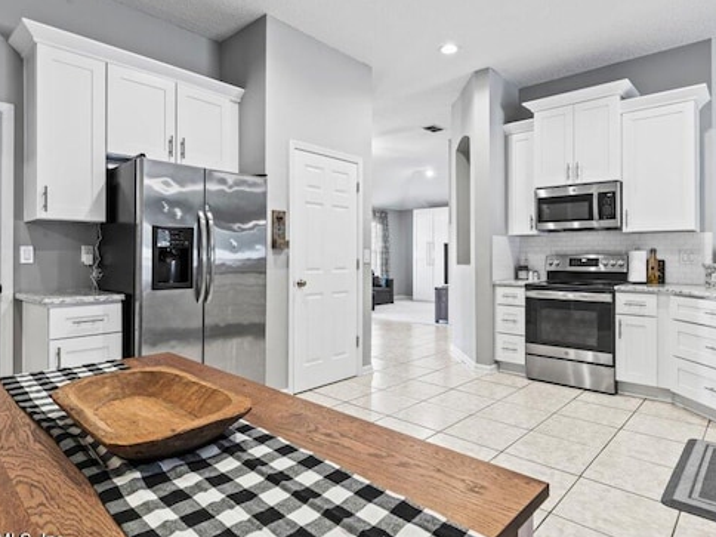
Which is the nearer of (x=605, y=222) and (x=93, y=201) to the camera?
(x=93, y=201)

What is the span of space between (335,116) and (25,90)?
2272 mm

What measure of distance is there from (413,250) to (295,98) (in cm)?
964

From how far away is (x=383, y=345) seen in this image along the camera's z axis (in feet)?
20.4

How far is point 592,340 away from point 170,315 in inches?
132

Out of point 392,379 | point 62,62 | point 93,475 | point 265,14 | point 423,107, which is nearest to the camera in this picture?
point 93,475

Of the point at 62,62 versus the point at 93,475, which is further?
the point at 62,62

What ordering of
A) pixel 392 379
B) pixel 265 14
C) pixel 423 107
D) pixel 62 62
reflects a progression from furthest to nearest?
pixel 423 107 → pixel 392 379 → pixel 265 14 → pixel 62 62

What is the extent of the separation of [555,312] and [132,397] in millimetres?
3816

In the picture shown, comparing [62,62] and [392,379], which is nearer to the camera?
[62,62]

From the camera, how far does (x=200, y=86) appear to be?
367 centimetres

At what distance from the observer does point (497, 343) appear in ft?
15.2

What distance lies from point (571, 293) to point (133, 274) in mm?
3430

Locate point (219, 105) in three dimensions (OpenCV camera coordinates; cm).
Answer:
(-112, -132, 380)

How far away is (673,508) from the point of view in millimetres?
2164

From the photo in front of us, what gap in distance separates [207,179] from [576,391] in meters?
3.43

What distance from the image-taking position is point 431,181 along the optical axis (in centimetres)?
1045

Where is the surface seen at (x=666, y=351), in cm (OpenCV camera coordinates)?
(241, 64, 361)

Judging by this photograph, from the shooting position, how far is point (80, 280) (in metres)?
3.35

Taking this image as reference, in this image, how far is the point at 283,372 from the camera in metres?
3.84

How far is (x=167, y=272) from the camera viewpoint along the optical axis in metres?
3.12

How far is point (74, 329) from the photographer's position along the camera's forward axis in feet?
9.31

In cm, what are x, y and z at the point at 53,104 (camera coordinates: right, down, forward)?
(-191, -103, 299)
